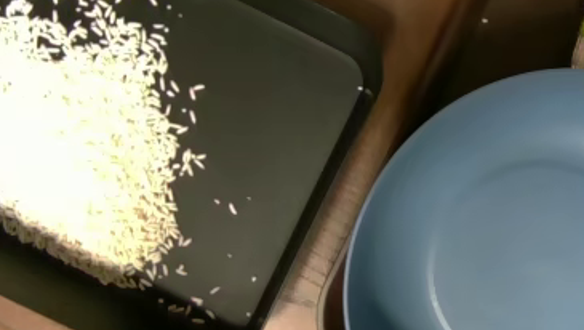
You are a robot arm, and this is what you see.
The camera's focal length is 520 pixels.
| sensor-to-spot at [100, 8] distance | 29.3 cm |
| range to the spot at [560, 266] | 25.7 cm |
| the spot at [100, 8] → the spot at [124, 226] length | 11.5 cm |
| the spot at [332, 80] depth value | 27.6 cm |
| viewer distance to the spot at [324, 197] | 27.7 cm |
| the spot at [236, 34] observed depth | 28.2 cm |
